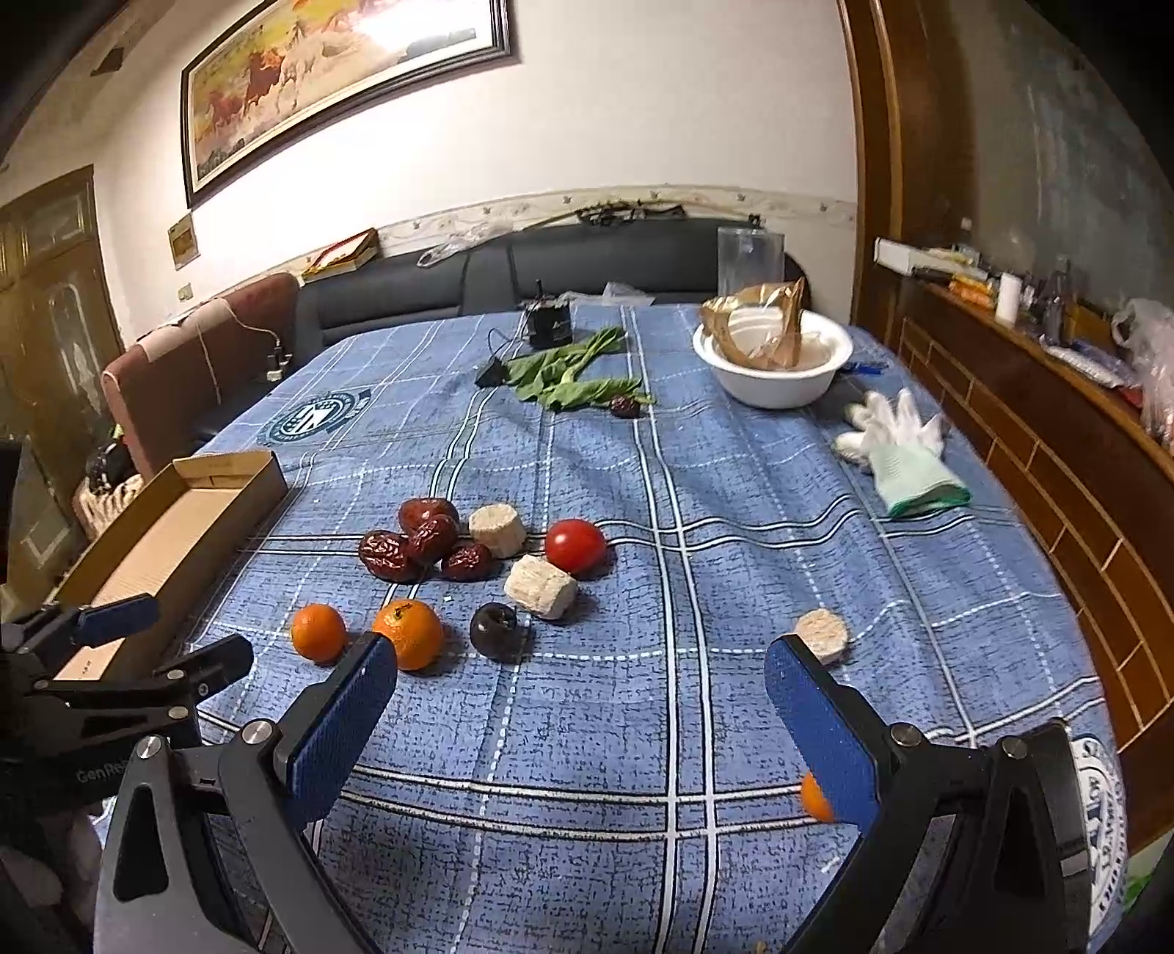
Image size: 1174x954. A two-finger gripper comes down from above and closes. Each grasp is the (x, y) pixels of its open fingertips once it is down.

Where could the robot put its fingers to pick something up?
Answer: [[449, 633], [550, 644]]

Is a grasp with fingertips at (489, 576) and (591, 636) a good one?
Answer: Yes

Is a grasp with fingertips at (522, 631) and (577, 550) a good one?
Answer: No

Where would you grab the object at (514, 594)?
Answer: [[514, 554], [572, 655]]

